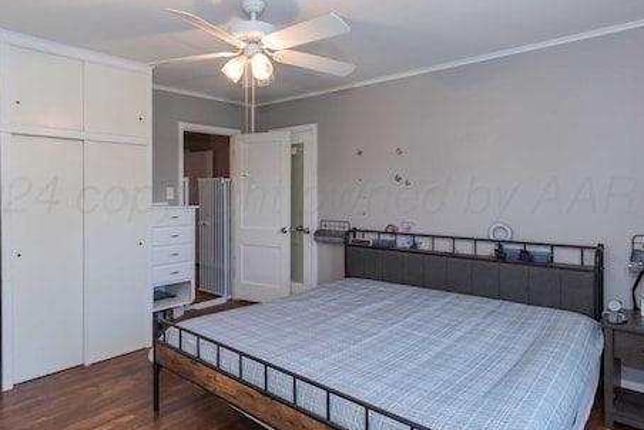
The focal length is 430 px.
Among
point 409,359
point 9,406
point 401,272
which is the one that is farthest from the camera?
point 401,272

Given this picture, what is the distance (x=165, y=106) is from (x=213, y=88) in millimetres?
547

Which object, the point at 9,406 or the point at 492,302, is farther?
the point at 492,302

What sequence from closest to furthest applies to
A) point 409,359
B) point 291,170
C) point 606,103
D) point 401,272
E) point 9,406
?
point 409,359 < point 9,406 < point 606,103 < point 401,272 < point 291,170

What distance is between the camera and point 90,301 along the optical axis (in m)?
3.39

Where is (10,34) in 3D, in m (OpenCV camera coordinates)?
(-2.20, -1.27, 2.77)

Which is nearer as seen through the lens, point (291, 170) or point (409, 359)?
point (409, 359)

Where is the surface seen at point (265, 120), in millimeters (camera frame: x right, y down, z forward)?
(-714, -1182, 5286)

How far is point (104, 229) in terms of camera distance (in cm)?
347

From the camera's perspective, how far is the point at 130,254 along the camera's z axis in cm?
368

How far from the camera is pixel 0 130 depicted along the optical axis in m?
2.79

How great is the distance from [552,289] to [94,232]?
140 inches

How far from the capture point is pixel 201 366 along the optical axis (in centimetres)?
239

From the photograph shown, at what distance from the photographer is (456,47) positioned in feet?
11.3

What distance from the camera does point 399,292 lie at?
12.0ft

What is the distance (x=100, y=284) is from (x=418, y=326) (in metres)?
2.54

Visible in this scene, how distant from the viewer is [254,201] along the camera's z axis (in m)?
5.12

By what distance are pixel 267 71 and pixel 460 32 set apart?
1.56 metres

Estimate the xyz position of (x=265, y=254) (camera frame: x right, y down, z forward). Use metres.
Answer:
(-0.68, 0.46, 5.06)

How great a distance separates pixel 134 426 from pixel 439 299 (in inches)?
90.4

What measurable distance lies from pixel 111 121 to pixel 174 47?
0.85 m

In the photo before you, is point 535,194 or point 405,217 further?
point 405,217

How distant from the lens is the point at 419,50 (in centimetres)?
348
